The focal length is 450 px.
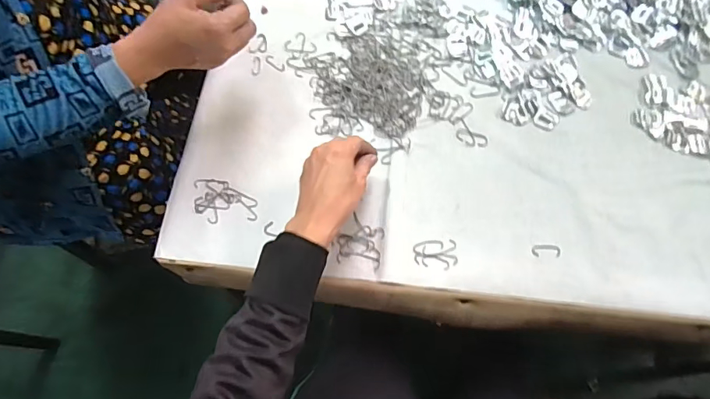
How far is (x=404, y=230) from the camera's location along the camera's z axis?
53.8cm

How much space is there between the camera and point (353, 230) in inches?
21.07

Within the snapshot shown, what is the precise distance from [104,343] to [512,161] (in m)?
1.249

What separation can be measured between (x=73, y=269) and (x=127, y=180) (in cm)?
79.5

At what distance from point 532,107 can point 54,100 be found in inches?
21.78

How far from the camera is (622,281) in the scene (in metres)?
0.532

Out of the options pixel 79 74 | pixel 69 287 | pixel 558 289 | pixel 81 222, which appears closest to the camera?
pixel 79 74

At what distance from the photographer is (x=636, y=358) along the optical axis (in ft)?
4.240

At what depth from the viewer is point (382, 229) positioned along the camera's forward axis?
0.537 m

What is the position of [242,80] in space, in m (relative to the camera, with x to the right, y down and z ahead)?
(-0.151, -0.160, 0.608)

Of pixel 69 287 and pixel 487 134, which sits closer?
pixel 487 134

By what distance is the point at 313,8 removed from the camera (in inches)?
25.95

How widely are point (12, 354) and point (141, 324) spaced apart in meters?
0.338

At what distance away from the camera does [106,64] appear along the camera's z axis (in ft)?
1.442

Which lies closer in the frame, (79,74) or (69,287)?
(79,74)

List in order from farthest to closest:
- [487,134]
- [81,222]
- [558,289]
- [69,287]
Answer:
[69,287] > [81,222] > [487,134] > [558,289]

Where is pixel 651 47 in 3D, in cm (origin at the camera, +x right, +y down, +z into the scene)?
(42.9, -22.1, 65.7)

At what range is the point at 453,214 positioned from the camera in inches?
21.71

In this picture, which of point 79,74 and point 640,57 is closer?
point 79,74

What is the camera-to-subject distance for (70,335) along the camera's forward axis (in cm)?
127.0

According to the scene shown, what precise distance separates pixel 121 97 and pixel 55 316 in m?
1.095

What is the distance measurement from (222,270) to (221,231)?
46 mm

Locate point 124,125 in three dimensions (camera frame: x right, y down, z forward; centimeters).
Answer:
(-34.3, -11.0, 67.5)
